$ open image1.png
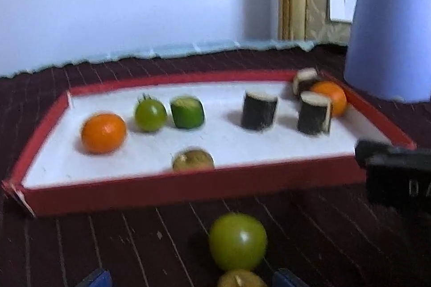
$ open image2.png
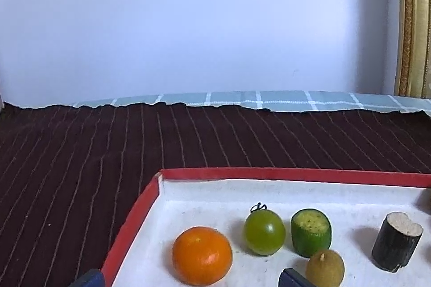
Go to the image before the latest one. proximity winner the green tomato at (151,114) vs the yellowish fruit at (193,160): the yellowish fruit
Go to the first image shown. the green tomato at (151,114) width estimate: 33mm
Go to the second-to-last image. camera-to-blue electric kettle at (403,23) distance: 339mm
